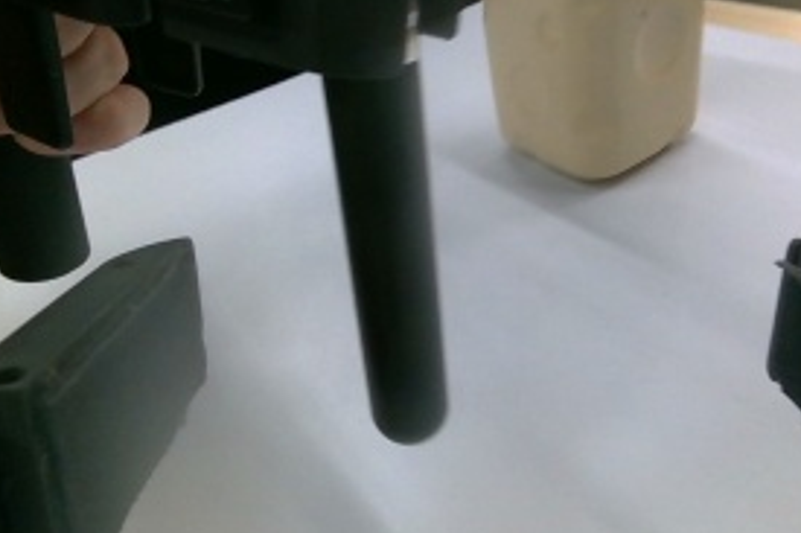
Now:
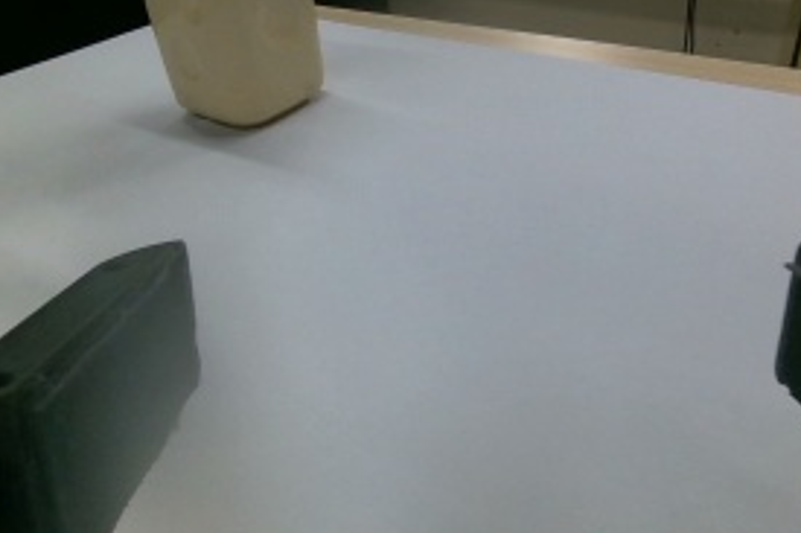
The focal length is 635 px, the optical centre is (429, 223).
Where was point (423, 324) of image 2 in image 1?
out of view
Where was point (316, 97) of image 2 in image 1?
[681, 141]
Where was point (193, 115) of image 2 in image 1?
[519, 152]
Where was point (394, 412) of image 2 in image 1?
out of view
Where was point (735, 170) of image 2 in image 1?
out of view
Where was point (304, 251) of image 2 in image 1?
[712, 442]
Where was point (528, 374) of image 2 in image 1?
out of view
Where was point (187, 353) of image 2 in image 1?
on the gripper
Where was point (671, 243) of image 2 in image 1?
out of view
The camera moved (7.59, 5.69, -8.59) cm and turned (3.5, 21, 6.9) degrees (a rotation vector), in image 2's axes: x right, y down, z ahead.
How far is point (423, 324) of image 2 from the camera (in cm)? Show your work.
Match in image 1: out of view, so can't triangulate
Depth: about 23.9 cm
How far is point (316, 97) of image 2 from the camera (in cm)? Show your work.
Match in image 1: (681, 141)
Lens distortion: small
Corrected for the turn = (681, 141) rotated by (-3.5, -21, -6.9) degrees = (428, 171)
Shift in x = 428 - 316 = 112 px
Pixels from centre = 428 - 429 = -1 px
Depth = (focal length * move right - pixels from centre * move ahead) / shift = (635 * 7.59 - (-1) * (-8.59)) / 112 = (4819.65 - 8.59) / 112 = 4811.06 / 112 = 43.0 cm
